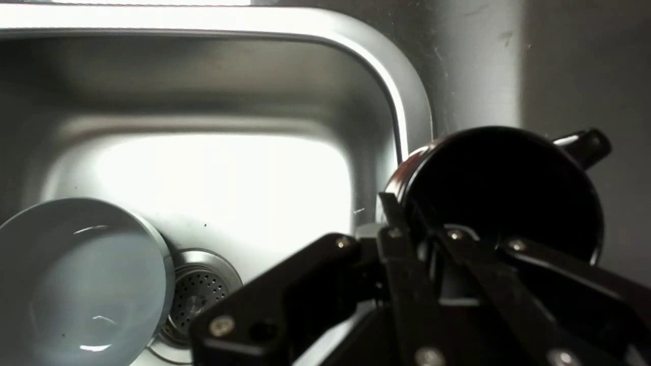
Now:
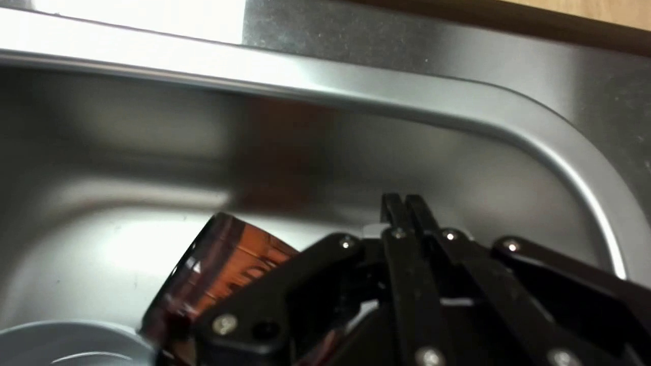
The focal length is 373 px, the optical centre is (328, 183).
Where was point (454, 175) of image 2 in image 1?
[321, 79]
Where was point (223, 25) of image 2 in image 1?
out of view
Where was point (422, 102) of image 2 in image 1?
[264, 25]
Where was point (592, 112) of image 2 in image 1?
[397, 16]
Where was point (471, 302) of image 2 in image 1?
on the gripper
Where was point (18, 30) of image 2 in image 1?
[3, 13]
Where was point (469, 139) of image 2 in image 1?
[306, 48]
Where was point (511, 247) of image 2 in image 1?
on the gripper
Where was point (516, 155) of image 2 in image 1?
[338, 55]
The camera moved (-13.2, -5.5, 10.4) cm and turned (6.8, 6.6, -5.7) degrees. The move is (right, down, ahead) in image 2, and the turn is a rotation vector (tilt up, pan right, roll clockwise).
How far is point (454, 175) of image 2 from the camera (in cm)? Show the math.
Same point in image 1: (321, 79)
Lens distortion: small
Without the rotation = (321, 79) rotated by (-6.8, -6.6, 5.7) degrees = (287, 123)
Shift in x = 287 - 454 = -167 px
Pixels from centre = 287 - 328 = -41 px
Depth = (focal length * move right - pixels from centre * move ahead) / shift = (373 * (-13.2) - (-41) * 10.4) / (-167) = (-4923.6 - (-426.4)) / (-167) = -4497.2 / (-167) = 26.9 cm
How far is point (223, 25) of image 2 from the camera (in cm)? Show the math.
Same point in image 1: out of view, so can't triangulate
Estimated depth: about 21.5 cm
